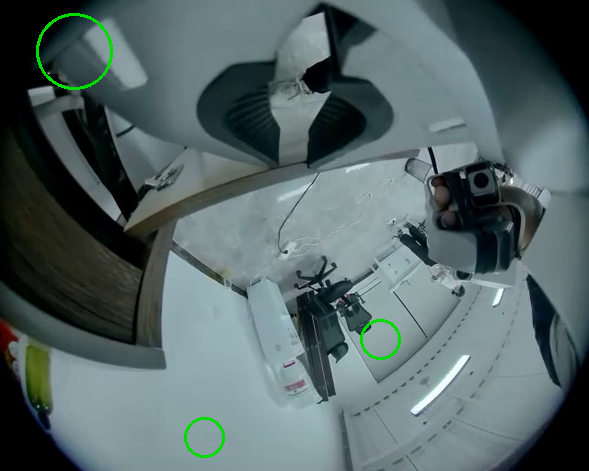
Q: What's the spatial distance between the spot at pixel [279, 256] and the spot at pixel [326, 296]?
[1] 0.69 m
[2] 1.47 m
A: [1] 0.69 m
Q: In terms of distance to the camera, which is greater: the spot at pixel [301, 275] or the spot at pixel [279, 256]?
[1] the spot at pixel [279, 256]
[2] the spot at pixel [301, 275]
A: [2] the spot at pixel [301, 275]
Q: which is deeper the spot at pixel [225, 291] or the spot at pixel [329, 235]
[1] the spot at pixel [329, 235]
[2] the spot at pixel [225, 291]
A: [1] the spot at pixel [329, 235]
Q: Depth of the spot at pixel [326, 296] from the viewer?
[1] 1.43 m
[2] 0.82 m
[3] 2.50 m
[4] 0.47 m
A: [1] 1.43 m
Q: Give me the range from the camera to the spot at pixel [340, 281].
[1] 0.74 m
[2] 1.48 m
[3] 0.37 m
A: [2] 1.48 m
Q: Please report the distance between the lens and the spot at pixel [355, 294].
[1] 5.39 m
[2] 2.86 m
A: [2] 2.86 m
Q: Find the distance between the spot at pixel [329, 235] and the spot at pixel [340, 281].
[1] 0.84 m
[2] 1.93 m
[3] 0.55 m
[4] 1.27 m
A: [3] 0.55 m
